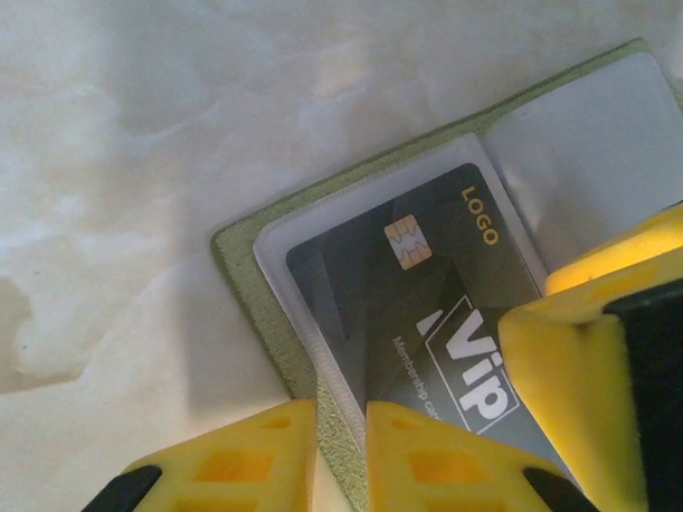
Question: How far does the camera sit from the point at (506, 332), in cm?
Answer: approx. 8.6 cm

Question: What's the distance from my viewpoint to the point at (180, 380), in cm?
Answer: approx. 9.2 cm

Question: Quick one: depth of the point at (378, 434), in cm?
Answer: approx. 7.5 cm

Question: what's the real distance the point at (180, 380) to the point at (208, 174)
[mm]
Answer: approx. 46 mm

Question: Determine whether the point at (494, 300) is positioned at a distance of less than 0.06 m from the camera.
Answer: no

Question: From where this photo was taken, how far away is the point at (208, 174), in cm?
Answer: approx. 10.1 cm

